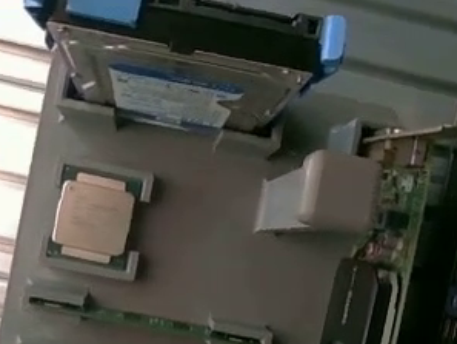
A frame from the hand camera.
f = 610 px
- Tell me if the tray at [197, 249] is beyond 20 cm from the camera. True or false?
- true
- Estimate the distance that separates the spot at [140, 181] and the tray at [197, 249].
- about 5.4 cm
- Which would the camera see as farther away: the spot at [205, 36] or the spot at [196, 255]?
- the spot at [196, 255]
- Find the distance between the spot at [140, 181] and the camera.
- about 35.6 cm
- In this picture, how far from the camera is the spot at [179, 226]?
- about 36.7 cm
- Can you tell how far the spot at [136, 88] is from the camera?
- about 29.0 cm
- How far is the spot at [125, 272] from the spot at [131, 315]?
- about 2.6 cm
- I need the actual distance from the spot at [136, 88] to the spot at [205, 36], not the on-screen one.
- about 7.2 cm
